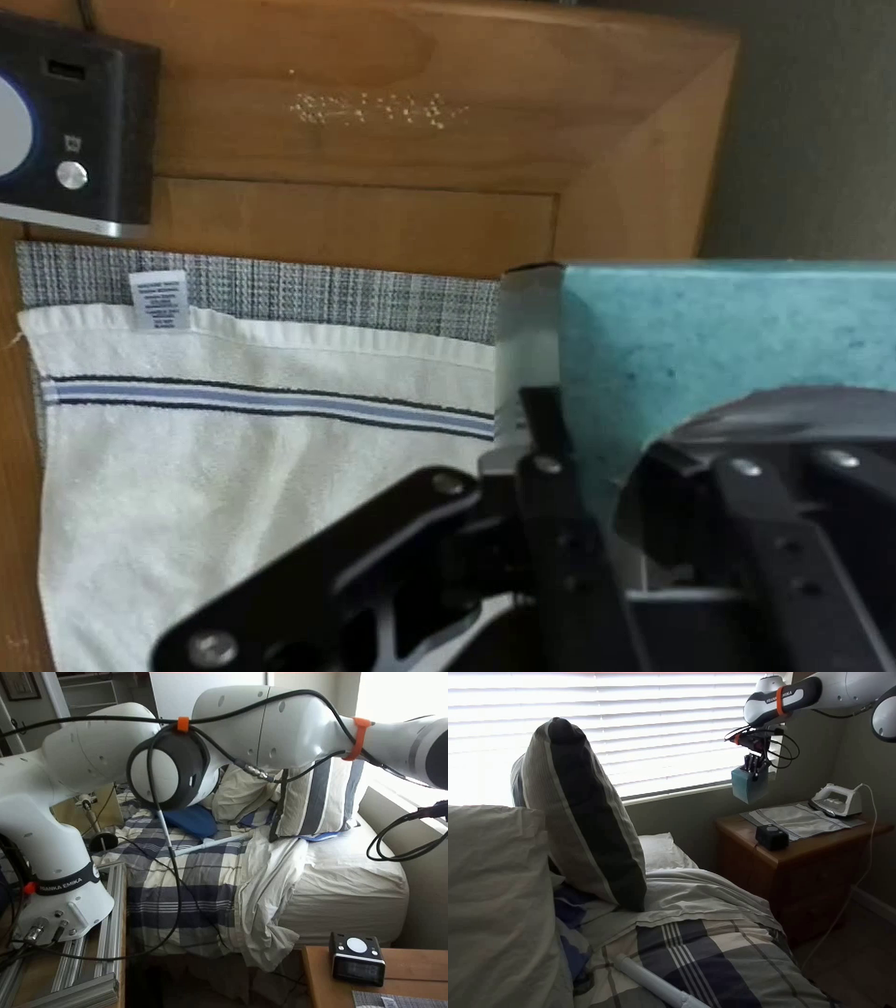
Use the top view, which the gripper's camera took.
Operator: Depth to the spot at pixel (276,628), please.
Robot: Its depth is about 8.6 cm.
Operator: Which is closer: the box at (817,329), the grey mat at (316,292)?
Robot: Going with the box.
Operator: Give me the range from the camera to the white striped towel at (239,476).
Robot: I'd say 38.9 cm.
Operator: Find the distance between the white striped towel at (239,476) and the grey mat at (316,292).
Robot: roughly 11.5 cm
